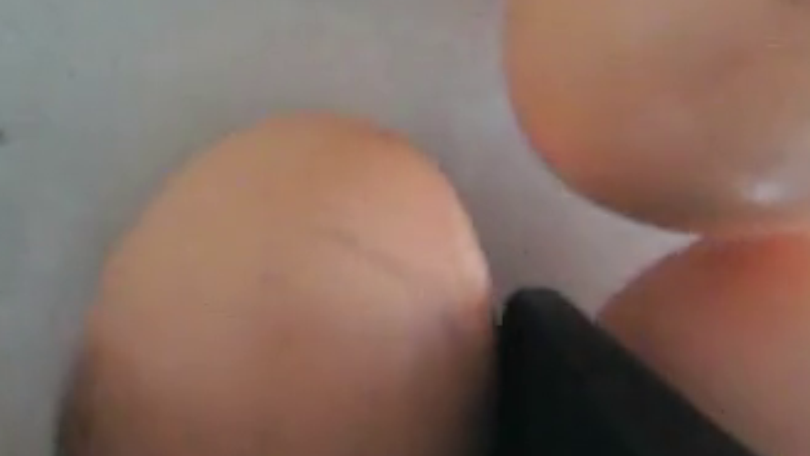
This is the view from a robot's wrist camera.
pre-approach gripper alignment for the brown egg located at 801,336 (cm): right: 4.9 / up: 1.1
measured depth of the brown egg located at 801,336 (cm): 10.9
